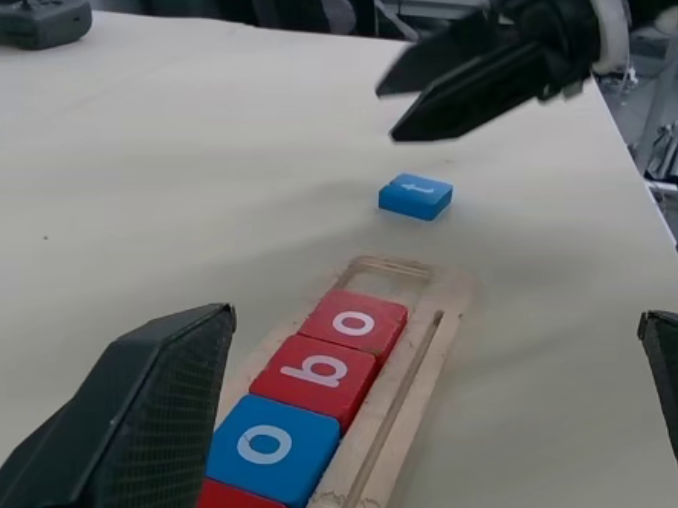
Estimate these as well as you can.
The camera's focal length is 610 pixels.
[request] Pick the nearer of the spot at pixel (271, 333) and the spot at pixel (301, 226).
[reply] the spot at pixel (271, 333)
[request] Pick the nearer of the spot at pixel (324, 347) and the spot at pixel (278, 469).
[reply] the spot at pixel (278, 469)
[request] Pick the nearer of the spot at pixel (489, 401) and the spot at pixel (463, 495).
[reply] the spot at pixel (463, 495)
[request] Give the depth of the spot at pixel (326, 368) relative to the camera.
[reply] 7.7 in
